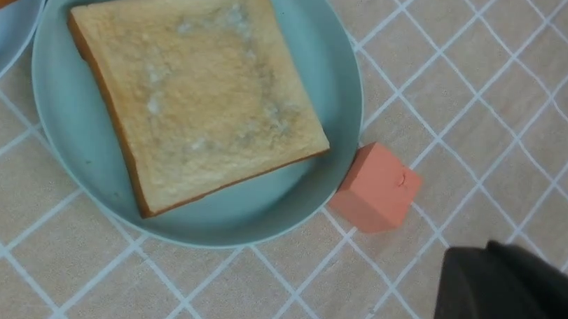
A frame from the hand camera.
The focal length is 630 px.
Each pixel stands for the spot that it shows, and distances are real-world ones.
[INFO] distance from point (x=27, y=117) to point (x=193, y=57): 92 millimeters.
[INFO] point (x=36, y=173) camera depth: 312 millimeters.
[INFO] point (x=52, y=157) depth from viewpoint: 317 millimeters.
